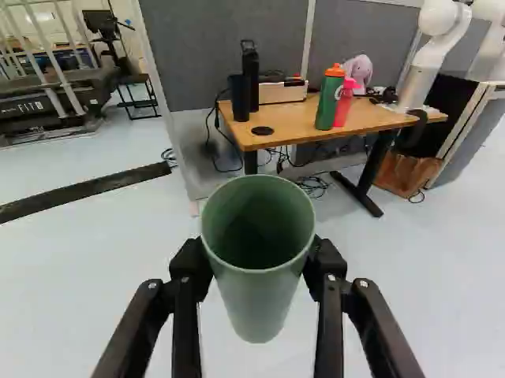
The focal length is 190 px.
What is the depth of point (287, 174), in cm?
163.7
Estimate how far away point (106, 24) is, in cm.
421.4
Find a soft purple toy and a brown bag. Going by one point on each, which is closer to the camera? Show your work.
Soft purple toy: at (360, 71), depth ≈ 103.2 cm
Brown bag: at (403, 173), depth ≈ 145.0 cm
Depths: 103.2 < 145.0
Closer to the camera: soft purple toy
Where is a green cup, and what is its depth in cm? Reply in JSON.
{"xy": [256, 303], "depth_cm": 12.5}
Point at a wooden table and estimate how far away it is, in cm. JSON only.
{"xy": [294, 120], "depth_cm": 84.8}
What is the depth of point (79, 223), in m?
1.296
